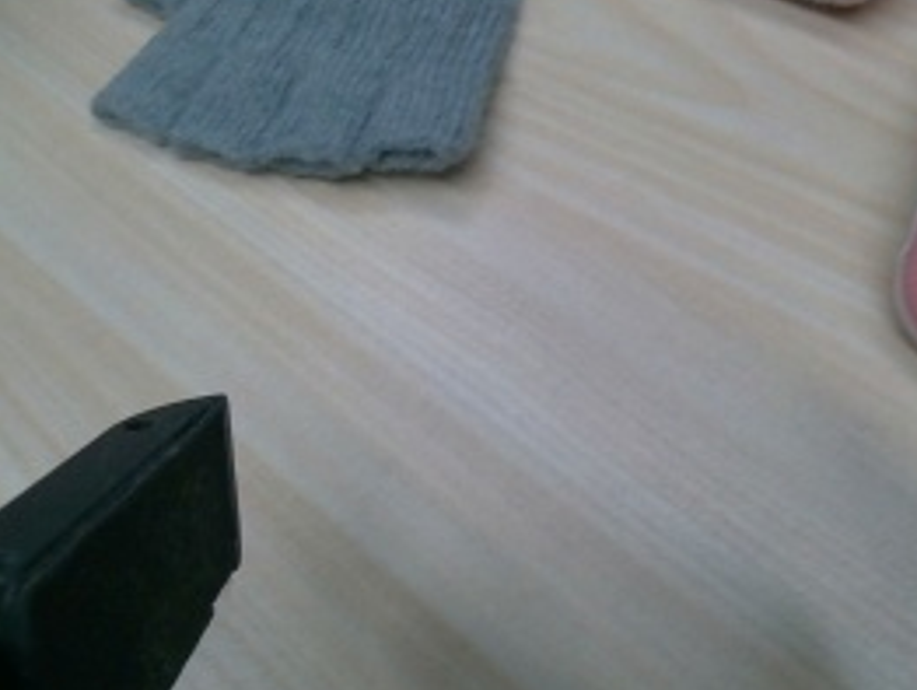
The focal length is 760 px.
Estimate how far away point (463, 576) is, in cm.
12.6
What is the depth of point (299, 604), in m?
0.125
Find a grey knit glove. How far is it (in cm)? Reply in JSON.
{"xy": [334, 43], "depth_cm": 18.0}
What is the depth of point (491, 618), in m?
0.122
